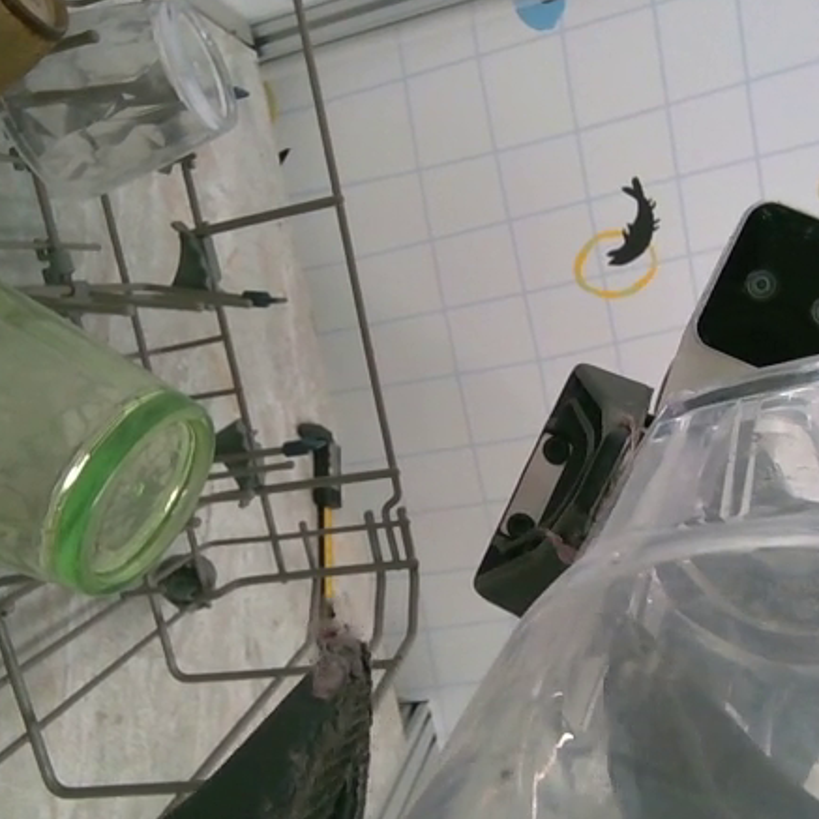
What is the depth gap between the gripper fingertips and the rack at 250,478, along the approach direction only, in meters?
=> roughly 0.284 meters
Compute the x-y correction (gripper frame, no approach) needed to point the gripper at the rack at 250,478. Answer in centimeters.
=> left 13.3 centimeters, down 14.7 centimeters
